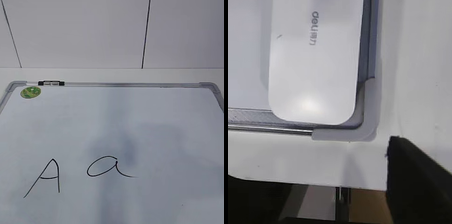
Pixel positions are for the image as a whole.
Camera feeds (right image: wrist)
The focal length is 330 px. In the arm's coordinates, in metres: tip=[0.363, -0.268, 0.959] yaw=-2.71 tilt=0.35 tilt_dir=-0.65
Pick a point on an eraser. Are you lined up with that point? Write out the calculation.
Eraser: pixel (317, 30)
Spot straight below the gripper: (326, 108)
Gap right in the image ~ -0.007 m
Gap up in the image ~ 0.053 m
Image right, in the arm's axes = (cos(yaw), sin(yaw)) = (cos(-2.71), sin(-2.71)) = (-0.908, -0.418)
Image up, in the arm's axes = (-sin(yaw), cos(yaw)) = (0.418, -0.908)
Move = gap right * image right + gap up * image up = -0.007 * (-0.908, -0.418) + 0.053 * (0.418, -0.908) = (0.029, -0.045) m
New position = tip + move = (0.363, -0.268) + (0.029, -0.045) = (0.392, -0.313) m
Distance to move = sqrt(0.029**2 + (-0.045)**2) = 0.054 m
Lined up (within 0.02 m)? 0.054 >= 0.02, so no
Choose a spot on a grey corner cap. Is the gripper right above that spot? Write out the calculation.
Grey corner cap: pixel (359, 131)
Spot straight below the gripper: (326, 108)
Gap right in the image ~ 0.022 m
Gap up in the image ~ -0.019 m
Image right, in the arm's axes = (cos(yaw), sin(yaw)) = (cos(-2.71), sin(-2.71)) = (-0.908, -0.418)
Image up, in the arm's axes = (-sin(yaw), cos(yaw)) = (0.418, -0.908)
Move = gap right * image right + gap up * image up = 0.022 * (-0.908, -0.418) + (-0.019) * (0.418, -0.908) = (-0.028, 0.008) m
New position = tip + move = (0.363, -0.268) + (-0.028, 0.008) = (0.335, -0.260) m
Distance to move = sqrt((-0.028)**2 + 0.008**2) = 0.029 m
Lined up (within 0.02 m)? 0.029 >= 0.02, so no
